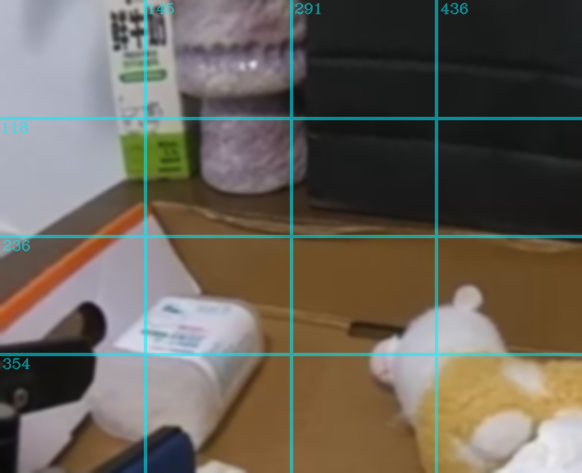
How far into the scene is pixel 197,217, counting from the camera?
approximately 41.7 cm
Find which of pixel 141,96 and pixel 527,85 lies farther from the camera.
pixel 141,96
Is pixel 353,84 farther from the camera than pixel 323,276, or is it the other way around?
pixel 353,84
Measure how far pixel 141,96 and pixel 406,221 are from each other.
approximately 29.1 cm
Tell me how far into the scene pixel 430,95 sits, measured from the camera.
approximately 49.9 cm
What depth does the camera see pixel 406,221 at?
approximately 54.6 cm
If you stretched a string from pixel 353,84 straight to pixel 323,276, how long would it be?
approximately 19.5 cm
